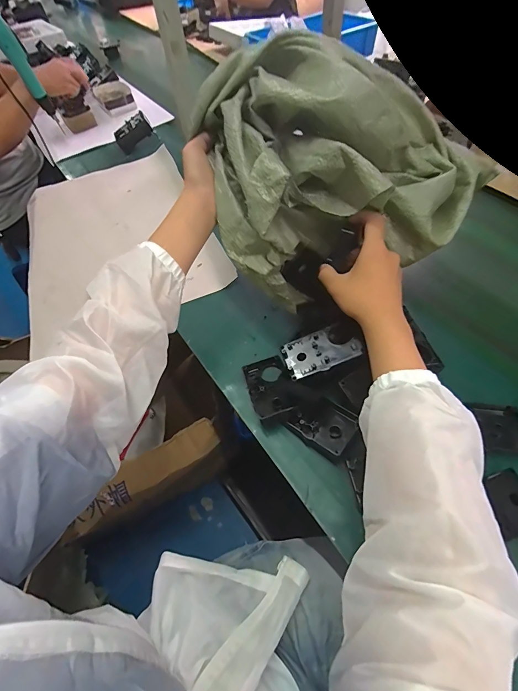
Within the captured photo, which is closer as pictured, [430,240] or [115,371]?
[115,371]

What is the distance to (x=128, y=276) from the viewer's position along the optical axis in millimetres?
381

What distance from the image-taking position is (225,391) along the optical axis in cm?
49.2

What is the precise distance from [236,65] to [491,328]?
91.4cm

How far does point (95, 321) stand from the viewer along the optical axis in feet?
1.175

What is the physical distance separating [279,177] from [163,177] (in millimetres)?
618

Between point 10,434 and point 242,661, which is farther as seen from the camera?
point 242,661

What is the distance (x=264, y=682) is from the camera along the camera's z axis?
0.376 m

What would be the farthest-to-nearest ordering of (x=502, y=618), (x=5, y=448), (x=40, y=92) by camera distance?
(x=40, y=92), (x=5, y=448), (x=502, y=618)

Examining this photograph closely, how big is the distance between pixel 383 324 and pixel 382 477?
171 mm

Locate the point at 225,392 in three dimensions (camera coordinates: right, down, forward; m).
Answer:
(-0.051, 0.070, 0.492)

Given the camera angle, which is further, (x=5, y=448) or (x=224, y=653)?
(x=224, y=653)

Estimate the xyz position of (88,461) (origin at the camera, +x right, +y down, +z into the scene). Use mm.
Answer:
(-166, 113, 321)

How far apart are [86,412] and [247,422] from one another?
0.204 metres

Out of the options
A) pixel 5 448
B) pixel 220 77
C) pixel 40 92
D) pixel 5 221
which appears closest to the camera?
pixel 5 448

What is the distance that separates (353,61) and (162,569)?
2.234 ft

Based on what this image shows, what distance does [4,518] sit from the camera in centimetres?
23.6

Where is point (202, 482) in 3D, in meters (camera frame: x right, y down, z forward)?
(-0.180, 0.442, 1.061)

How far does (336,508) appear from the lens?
388 mm

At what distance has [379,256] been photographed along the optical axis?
0.392 m

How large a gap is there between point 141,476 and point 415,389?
2.408 ft

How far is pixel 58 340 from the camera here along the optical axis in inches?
14.00

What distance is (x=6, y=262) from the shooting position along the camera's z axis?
1.176m
